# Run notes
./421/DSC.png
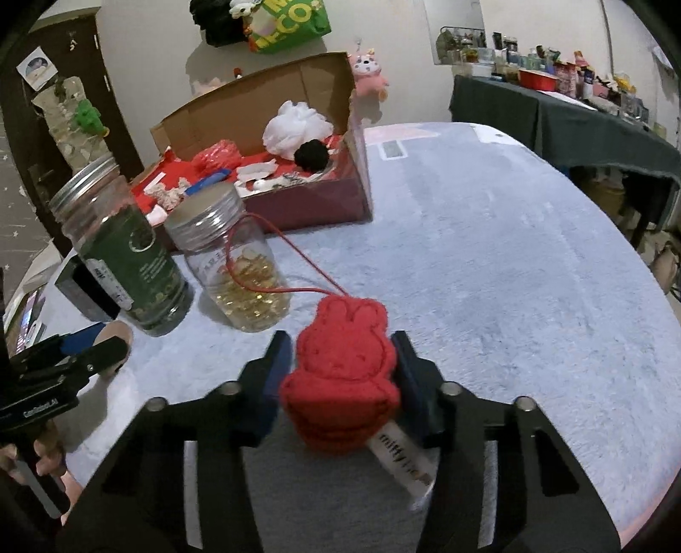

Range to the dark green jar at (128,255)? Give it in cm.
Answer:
12
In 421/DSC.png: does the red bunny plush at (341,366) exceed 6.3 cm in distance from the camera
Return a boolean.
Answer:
True
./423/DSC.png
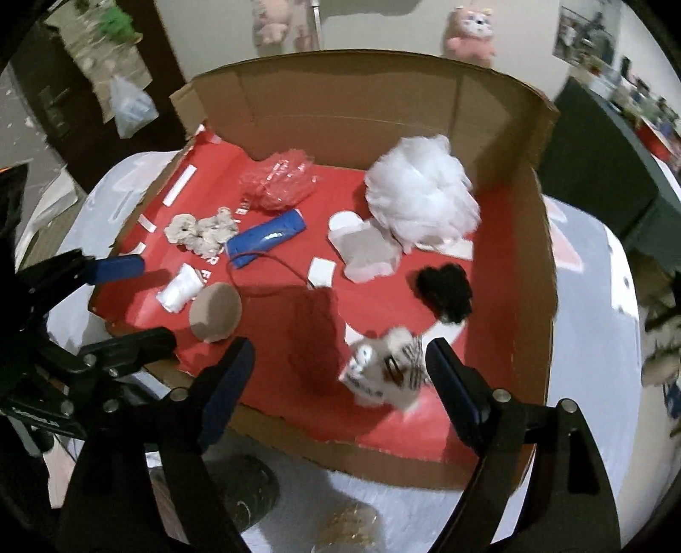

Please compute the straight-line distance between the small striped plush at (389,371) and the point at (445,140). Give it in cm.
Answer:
19
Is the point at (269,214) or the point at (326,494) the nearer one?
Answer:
point at (326,494)
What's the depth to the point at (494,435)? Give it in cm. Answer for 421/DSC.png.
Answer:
6
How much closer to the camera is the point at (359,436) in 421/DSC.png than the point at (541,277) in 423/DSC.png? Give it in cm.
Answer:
5
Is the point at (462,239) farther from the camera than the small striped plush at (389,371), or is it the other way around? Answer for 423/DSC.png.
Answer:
point at (462,239)
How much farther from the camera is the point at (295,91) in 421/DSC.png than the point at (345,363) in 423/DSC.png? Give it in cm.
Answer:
17
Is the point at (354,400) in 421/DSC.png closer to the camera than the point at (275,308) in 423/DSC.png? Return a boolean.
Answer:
True
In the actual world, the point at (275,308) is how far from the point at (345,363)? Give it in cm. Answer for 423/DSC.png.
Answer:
8
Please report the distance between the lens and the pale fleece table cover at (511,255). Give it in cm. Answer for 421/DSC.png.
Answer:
14
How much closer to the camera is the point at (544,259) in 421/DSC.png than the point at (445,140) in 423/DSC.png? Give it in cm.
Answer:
6
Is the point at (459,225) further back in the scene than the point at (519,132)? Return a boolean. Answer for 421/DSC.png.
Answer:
False
